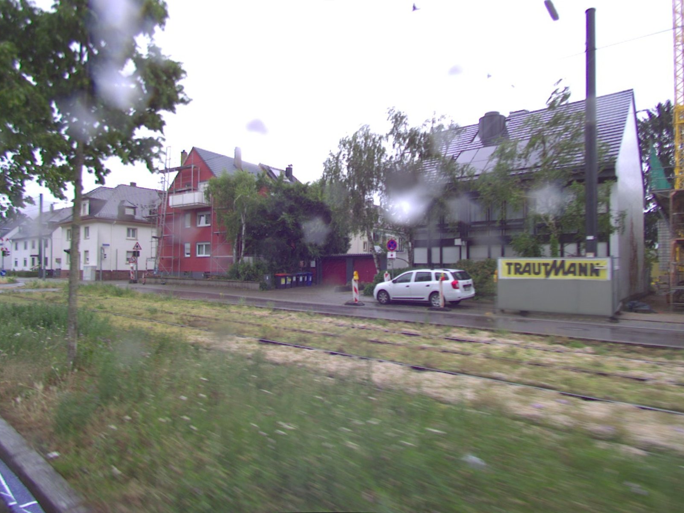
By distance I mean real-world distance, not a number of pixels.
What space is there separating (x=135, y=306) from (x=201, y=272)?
21.0 metres

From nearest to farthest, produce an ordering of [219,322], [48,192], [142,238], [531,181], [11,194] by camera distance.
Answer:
[11,194] → [48,192] → [219,322] → [531,181] → [142,238]

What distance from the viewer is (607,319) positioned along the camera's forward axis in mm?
13738

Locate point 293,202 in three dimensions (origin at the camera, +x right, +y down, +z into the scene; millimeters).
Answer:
(-3592, -3878, 31374)

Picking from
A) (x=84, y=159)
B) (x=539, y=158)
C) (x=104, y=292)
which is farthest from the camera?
(x=104, y=292)

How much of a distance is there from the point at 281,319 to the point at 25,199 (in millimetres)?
7339

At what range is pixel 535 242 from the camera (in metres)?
21.6

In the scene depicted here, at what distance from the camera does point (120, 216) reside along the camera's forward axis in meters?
49.6

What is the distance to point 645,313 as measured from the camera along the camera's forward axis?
15.2 metres

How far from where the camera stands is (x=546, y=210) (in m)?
18.4

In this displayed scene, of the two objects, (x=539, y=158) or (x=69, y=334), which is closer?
(x=69, y=334)

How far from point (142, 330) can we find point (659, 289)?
42.6 meters

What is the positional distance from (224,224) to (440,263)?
17.3m

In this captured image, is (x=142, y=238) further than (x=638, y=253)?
Yes

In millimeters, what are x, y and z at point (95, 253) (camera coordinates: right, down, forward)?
(-27359, -350, 46786)

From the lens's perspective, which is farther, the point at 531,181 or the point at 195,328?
the point at 531,181

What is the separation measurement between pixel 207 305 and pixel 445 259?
1494cm

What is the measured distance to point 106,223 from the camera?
47.4 metres

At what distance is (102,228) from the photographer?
47326 millimetres

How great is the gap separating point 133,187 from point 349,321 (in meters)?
52.5

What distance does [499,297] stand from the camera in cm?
1884

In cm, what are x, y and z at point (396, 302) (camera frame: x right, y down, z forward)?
(236, 192, 1853)

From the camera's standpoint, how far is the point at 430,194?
1972 centimetres
